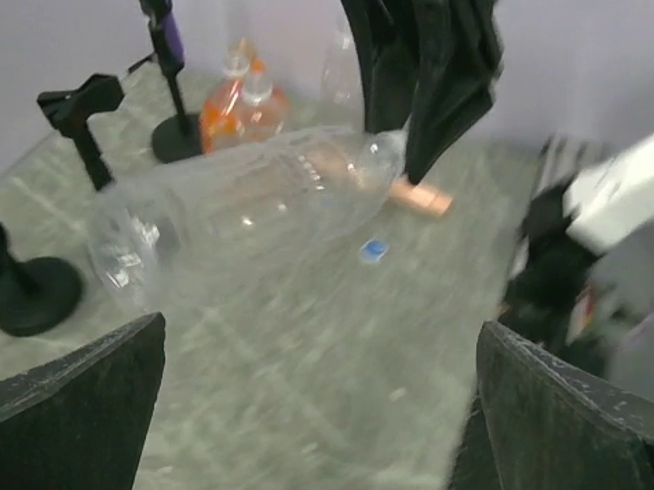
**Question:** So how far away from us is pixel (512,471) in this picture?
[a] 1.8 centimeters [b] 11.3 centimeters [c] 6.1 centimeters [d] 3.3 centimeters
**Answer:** [b]

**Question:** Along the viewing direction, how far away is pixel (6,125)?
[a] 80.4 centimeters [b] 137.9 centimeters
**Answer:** [a]

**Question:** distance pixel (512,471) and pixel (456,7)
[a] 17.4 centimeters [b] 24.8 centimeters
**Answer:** [b]

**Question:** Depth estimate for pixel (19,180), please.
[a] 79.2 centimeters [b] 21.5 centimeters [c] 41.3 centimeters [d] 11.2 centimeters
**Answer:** [a]

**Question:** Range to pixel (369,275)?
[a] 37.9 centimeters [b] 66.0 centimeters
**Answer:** [b]

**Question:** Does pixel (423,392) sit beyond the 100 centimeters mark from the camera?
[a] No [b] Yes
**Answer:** [a]

